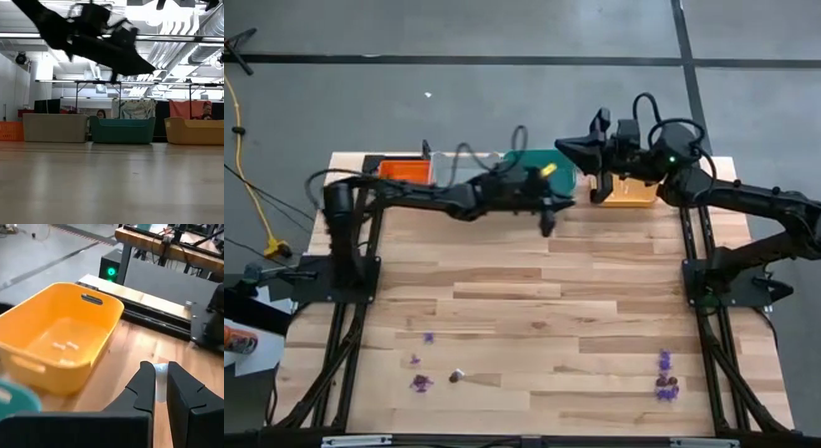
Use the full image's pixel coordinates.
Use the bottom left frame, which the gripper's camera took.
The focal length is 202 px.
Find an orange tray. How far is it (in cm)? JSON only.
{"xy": [53, 335], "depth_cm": 37.6}
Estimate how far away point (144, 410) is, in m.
0.059
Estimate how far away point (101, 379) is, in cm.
33.3
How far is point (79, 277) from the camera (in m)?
2.574
